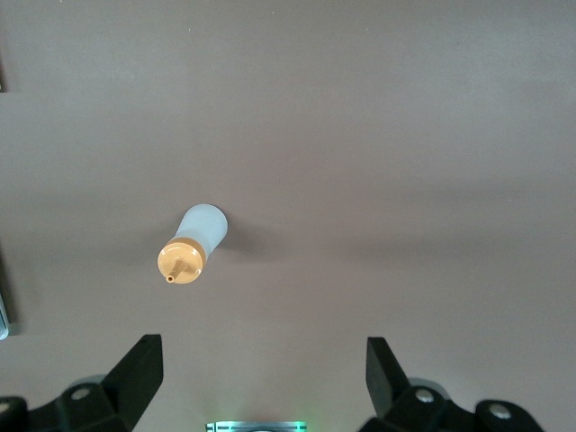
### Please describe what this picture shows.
The picture shows a pale bottle with an orange-yellow top on a plain greyish surface, with two black gripper fingers at the lower edge and parts of other objects at the borders.

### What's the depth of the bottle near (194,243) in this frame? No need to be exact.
about 42 cm

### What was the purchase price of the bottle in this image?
The photo does not show what the bottle cost, so its price cannot be determined.

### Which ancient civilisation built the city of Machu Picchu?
Machu Picchu was built by the Inca civilisation in the fifteenth century.

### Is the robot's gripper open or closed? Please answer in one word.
Open

